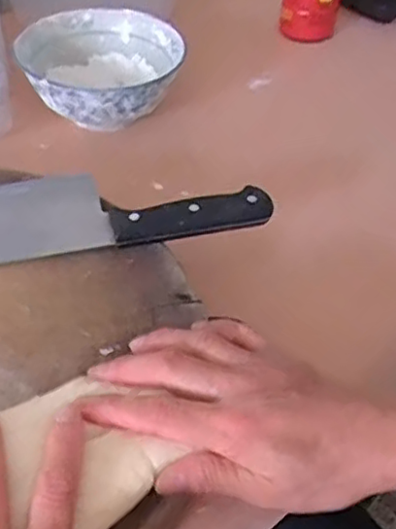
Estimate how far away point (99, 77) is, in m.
0.577
